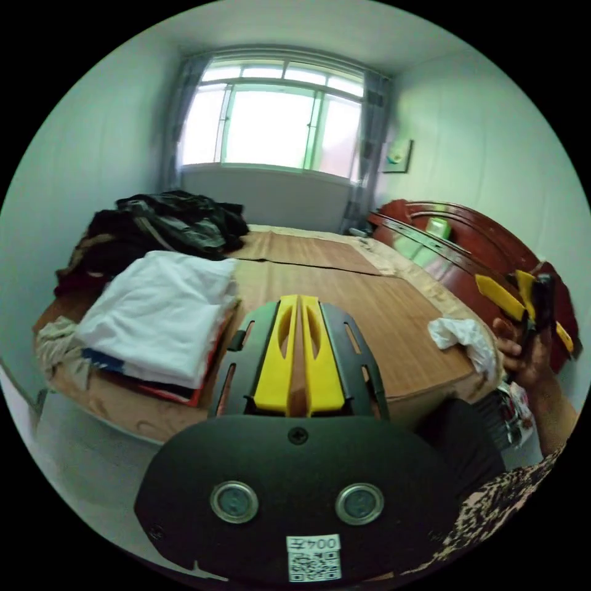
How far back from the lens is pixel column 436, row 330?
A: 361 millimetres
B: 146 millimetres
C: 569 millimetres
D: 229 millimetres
C
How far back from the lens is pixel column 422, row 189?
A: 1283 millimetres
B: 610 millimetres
A
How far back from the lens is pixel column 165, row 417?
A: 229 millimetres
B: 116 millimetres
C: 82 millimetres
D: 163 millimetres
A
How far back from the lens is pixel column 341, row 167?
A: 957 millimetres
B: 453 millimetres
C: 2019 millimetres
C
